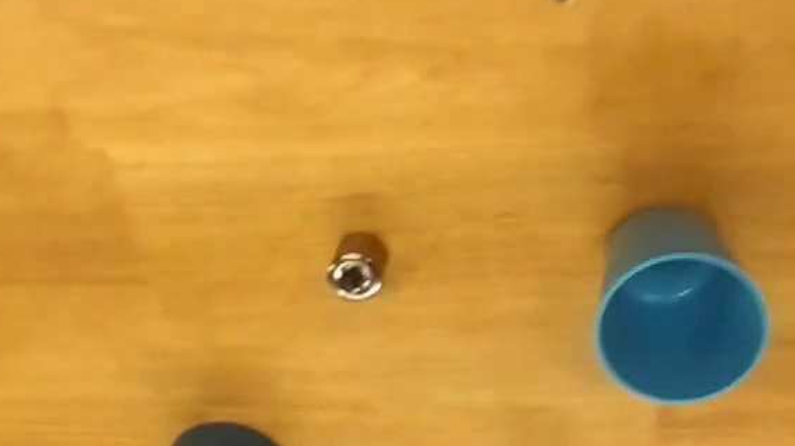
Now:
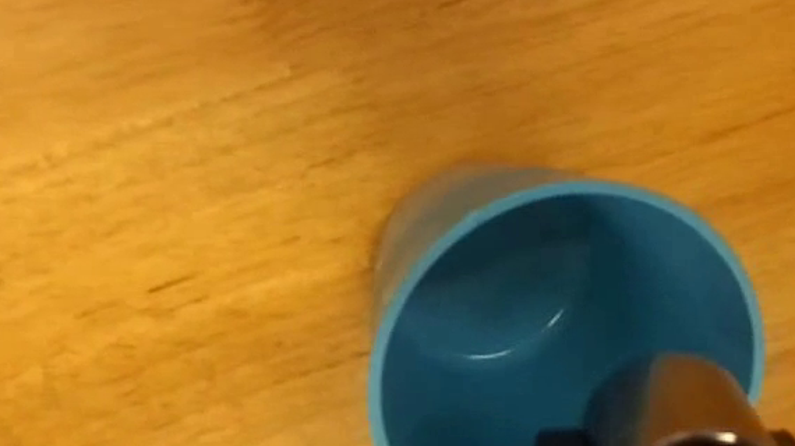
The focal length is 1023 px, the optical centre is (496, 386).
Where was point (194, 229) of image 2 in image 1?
[527, 194]
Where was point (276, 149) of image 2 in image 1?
[577, 170]
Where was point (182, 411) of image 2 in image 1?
[490, 274]
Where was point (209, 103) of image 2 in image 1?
[555, 141]
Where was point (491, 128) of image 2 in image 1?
[682, 188]
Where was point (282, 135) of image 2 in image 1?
[582, 164]
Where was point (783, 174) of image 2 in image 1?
out of view
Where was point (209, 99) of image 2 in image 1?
[555, 140]
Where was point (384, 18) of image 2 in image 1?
[648, 125]
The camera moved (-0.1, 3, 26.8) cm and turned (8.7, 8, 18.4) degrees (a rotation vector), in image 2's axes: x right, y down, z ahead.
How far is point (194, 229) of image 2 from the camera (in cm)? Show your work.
Match in image 1: (527, 194)
Lens distortion: small
With the camera's turn undone = (527, 194) rotated by (-8.7, -8, -18.4) degrees = (349, 371)
Parallax in x = 349 - 194 = 155 px
Pixels from centre = 349 - 496 = -147 px
Depth = (focal length * move right - pixels from centre * move ahead) / parallax = (1023 * (-0.1) - (-147) * 26.8) / 155 = (-102.3 - (-3939.6)) / 155 = 3837.3 / 155 = 24.8 cm
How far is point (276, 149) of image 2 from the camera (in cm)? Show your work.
Match in image 1: (577, 170)
Lens distortion: small
With the camera's turn undone = (577, 170) rotated by (-8.7, -8, -18.4) degrees = (389, 334)
Parallax in y = 334 - 149 = 185 px
Pixels from centre = 334 - 386 = -52 px
Depth = (focal length * move down - pixels from centre * move ahead) / parallax = (1023 * 3 - (-52) * 26.8) / 185 = (3069 - (-1393.6)) / 185 = 4462.6 / 185 = 24.1 cm
